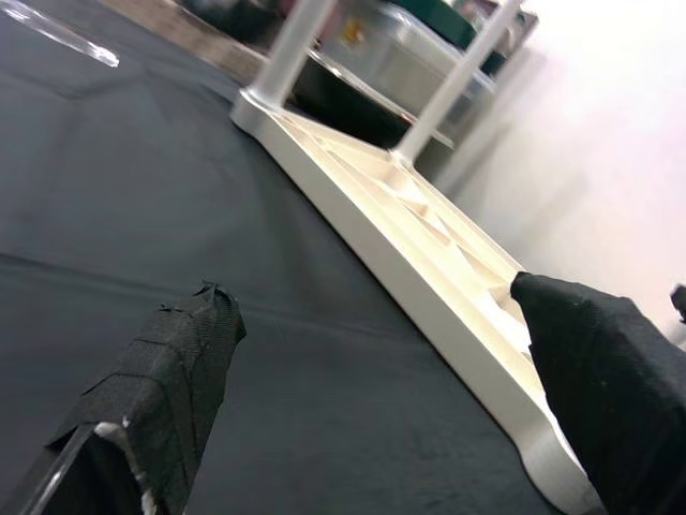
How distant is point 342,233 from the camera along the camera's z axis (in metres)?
0.435

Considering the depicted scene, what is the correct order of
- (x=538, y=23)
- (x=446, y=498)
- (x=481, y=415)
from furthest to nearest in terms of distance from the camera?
(x=538, y=23) > (x=481, y=415) > (x=446, y=498)

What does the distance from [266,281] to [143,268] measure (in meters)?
0.084

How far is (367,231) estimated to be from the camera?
1.370 feet

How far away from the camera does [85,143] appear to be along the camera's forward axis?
30.5 centimetres

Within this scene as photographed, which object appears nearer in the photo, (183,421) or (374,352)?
(183,421)

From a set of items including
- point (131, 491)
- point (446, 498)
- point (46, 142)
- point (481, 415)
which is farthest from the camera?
point (481, 415)

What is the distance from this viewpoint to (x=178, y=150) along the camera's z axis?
0.382 meters

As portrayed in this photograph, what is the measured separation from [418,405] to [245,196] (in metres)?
0.227

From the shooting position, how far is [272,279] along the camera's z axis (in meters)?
0.308

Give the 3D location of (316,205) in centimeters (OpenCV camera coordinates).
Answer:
(-3.1, -5.6, 45.6)

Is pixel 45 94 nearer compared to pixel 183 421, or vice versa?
pixel 183 421

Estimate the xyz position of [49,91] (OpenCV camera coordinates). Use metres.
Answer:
(-0.227, -0.128, 0.332)

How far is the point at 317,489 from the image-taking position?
19.3 centimetres

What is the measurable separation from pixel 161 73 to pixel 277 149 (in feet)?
0.563

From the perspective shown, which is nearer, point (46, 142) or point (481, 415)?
point (46, 142)

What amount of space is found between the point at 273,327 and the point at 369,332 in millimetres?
89

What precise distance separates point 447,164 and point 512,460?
0.738 metres

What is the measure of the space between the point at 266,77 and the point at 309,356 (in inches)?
14.82

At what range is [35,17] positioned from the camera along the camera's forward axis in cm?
42.7

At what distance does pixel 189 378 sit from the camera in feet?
0.243

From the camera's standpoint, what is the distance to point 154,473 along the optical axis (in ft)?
0.213

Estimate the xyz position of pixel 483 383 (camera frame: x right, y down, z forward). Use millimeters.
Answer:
(107, 97, 340)
